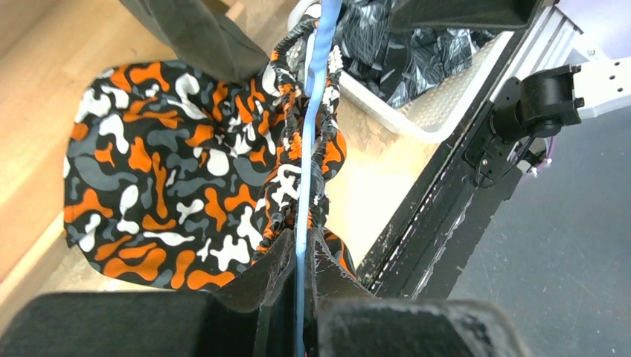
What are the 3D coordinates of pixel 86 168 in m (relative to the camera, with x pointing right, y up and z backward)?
(-0.275, 0.016, -0.372)

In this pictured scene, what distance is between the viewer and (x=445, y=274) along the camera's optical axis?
1.647 ft

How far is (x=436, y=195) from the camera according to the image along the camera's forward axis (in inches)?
20.74

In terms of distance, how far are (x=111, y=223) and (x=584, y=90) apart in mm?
611

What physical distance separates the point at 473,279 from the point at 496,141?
9.33 inches

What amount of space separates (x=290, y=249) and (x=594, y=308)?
683mm

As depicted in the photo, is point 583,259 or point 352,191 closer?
point 352,191

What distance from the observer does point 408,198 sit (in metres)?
0.520

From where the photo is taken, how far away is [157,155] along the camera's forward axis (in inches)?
15.20

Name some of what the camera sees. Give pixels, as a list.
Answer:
- blue wire hanger (311, 142)

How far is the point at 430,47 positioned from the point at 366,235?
290 millimetres

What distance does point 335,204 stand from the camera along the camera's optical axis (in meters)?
0.491

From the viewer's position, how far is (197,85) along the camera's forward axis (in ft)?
1.381

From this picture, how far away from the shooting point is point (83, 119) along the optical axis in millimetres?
392

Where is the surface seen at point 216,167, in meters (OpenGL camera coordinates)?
(-0.140, 0.019, -0.431)

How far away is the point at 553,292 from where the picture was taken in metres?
0.537

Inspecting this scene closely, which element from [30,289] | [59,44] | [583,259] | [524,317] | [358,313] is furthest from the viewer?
[583,259]

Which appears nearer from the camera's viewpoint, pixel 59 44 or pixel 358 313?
pixel 358 313
